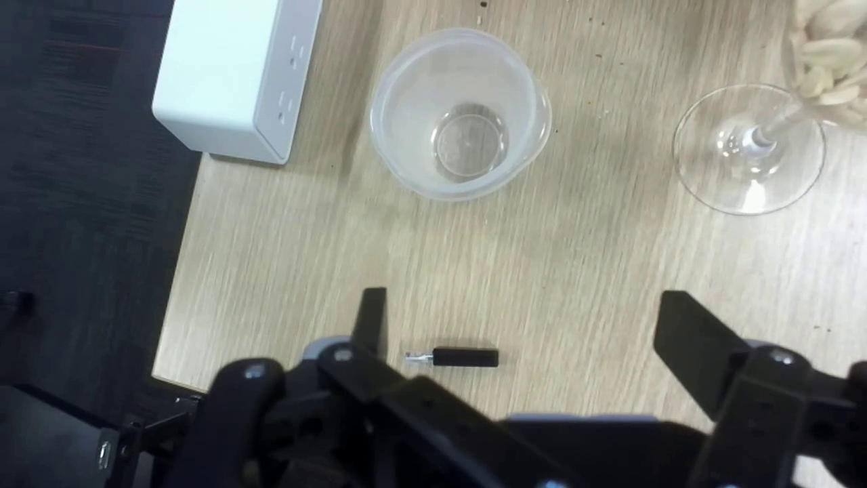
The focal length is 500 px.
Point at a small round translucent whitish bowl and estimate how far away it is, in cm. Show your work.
Pixel: (462, 107)
Edge pixels: (405, 49), (506, 182)
Size in pixels = √((506 - 405)² + (182 - 49)²) = 167 px
Physical size ≈ 9.8 cm
Distance from the camera = focal length × physical size / size in pixels = 500 × 9.8 / 167 = 29.3 cm
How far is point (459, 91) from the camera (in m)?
0.314
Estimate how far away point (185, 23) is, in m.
0.326
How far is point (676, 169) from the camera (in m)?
0.299
